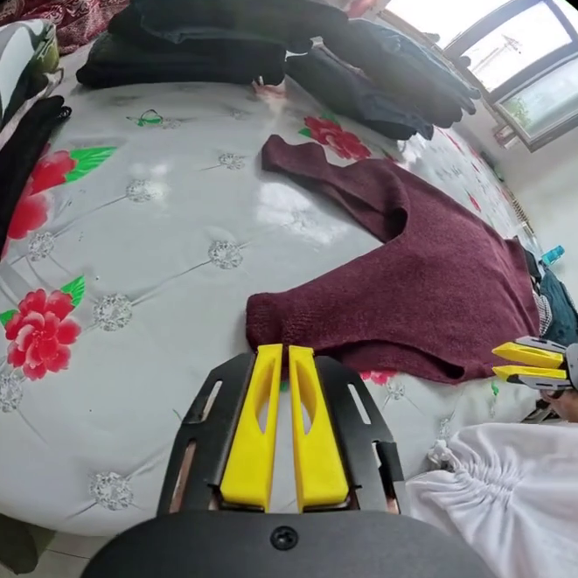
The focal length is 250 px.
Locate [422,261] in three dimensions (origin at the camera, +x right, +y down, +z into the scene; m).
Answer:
(0.191, -0.046, 0.329)

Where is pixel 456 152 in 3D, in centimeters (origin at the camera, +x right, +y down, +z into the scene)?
(74.3, -67.0, 91.1)

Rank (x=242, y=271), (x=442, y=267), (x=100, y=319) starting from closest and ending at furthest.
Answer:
(x=100, y=319), (x=242, y=271), (x=442, y=267)

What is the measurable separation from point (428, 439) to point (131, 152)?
471 mm

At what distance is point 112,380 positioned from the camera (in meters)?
0.139

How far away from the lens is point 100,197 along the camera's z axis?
19.3cm

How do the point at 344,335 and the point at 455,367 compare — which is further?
the point at 455,367

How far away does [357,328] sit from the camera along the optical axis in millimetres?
241

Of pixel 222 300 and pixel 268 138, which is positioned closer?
pixel 222 300

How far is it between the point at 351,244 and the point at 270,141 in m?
0.169

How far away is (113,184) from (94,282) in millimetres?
111

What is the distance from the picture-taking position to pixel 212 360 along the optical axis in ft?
0.578

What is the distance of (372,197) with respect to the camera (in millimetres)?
338

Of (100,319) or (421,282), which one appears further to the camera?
(421,282)

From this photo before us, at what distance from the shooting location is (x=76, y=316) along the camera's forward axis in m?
0.148

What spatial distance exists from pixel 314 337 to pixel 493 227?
90.0cm

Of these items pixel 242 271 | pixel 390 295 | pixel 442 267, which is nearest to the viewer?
pixel 242 271

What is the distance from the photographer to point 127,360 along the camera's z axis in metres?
0.150

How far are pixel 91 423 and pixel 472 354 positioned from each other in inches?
18.65

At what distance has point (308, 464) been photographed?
0.059 metres

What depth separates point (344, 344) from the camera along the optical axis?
0.233 m

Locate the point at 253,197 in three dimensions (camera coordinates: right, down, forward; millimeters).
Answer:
(-38, -101, 263)

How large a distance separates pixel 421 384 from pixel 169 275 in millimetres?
291
